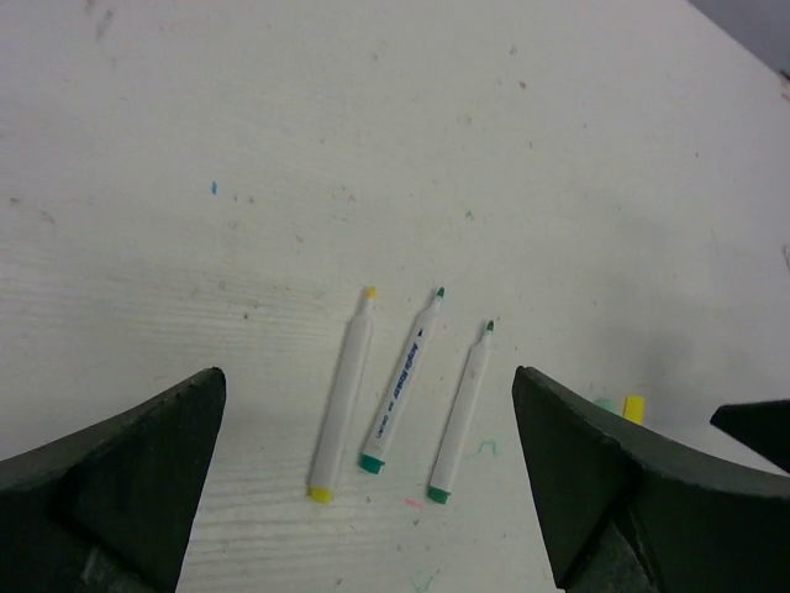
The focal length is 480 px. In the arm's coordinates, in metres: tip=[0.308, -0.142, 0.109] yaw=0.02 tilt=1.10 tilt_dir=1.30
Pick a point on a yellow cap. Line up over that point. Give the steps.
Yellow cap: at (322, 494)
Spot straight below the gripper: (279, 383)
Error right in the image ≈ 0.023 m
Error up in the image ≈ -0.053 m
Image right, in the arm's axes = (cos(yaw), sin(yaw)) = (cos(0.02), sin(0.02)) = (1.000, 0.020)
Image up, in the arm's axes = (-sin(yaw), cos(yaw)) = (-0.020, 1.000)
Move = error right × image right + error up × image up = 0.023 × (1.000, 0.020) + (-0.053) × (-0.020, 1.000) = (0.024, -0.053) m
Goal = tip + move = (0.308, -0.142) + (0.024, -0.053) = (0.332, -0.195) m
Distance to move = √(0.024² + (-0.053)²) = 0.058 m
Lined up before moving (within 0.02 m)? 0.058 ≥ 0.02, so no
